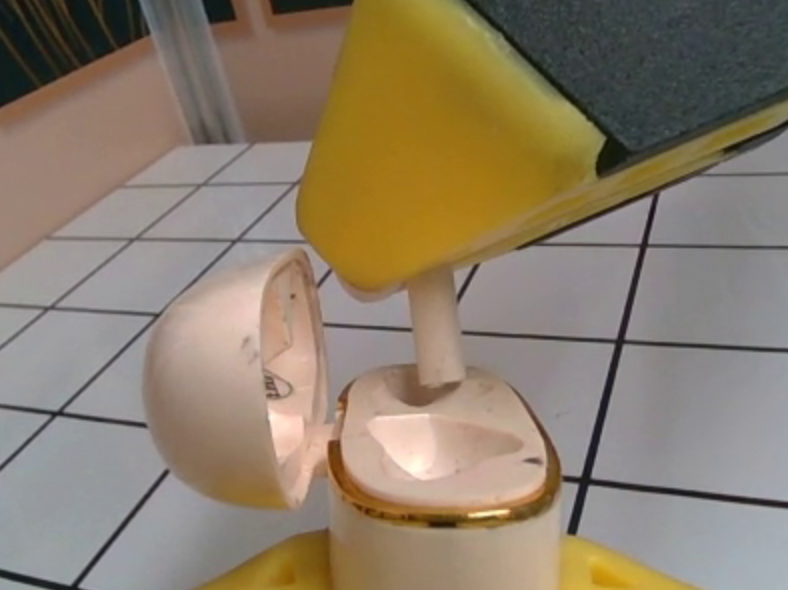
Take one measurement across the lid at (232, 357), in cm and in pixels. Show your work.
Real size ≈ 2.2 cm
Opposite edges: (225, 272), (245, 505)
Apparent size = √((245 - 225)² + (505 - 272)²) = 234 px
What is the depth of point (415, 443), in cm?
7.9
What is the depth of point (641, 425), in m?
0.356
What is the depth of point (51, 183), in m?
0.685
